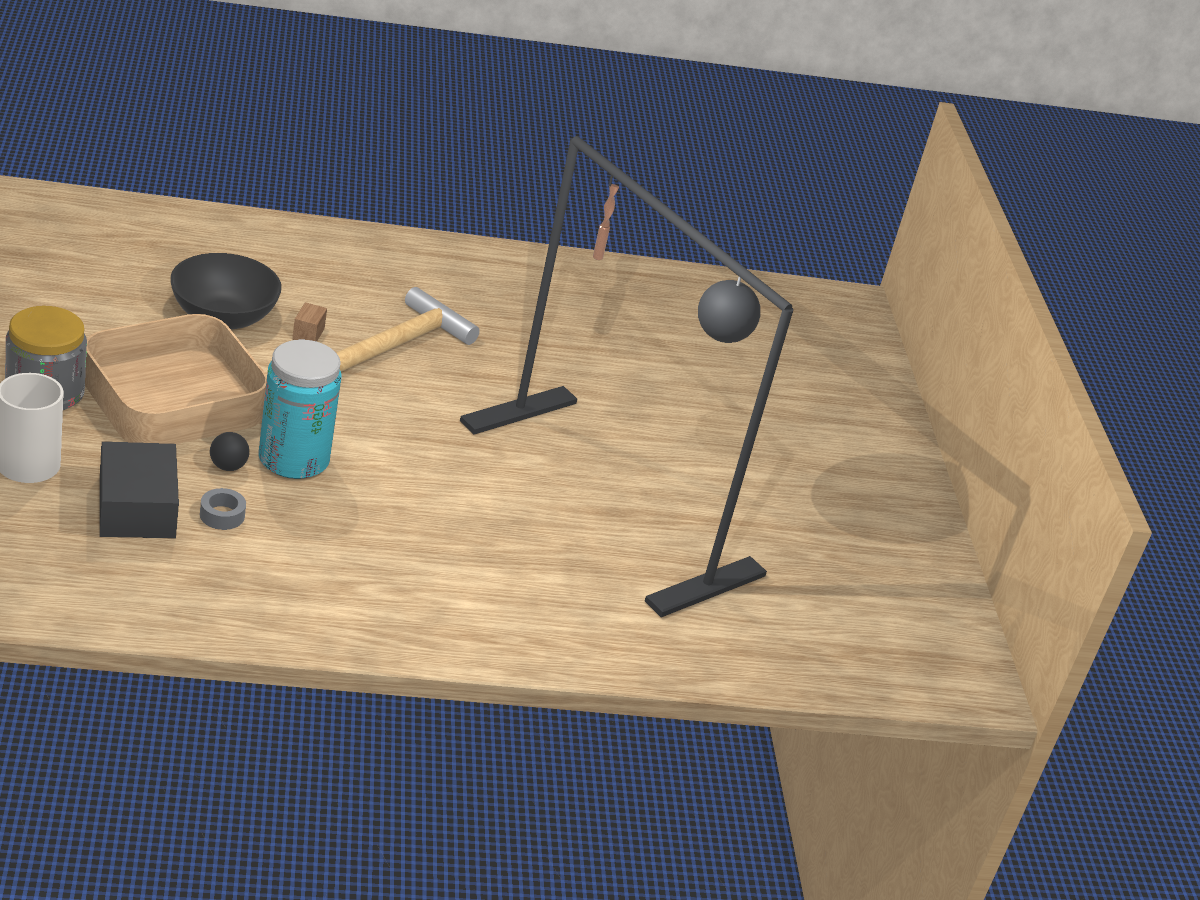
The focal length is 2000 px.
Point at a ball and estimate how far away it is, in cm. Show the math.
Location: (729, 311)
Edge pixels: (698, 311), (760, 311)
Size in the image = 760 − 698 = 62 px
Physical size ≈ 6.5 cm
Depth = focal length × physical size / size in the image = 2000 × 6.5 / 62 = 209.7 cm
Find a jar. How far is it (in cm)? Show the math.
Location: (300, 409)
Edge pixels: (291, 477), (308, 340)
Size in the image = √((308 − 291)² + (477 − 340)²) = 138 px
Physical size ≈ 15.8 cm
Depth = focal length × physical size / size in the image = 2000 × 15.8 / 138 = 229.0 cm
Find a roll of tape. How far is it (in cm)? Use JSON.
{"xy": [222, 517], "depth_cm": 218.4}
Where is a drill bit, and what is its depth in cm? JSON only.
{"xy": [605, 224], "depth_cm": 224.8}
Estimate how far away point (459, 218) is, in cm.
434.6
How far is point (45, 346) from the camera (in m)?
2.240
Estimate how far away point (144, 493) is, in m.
2.139
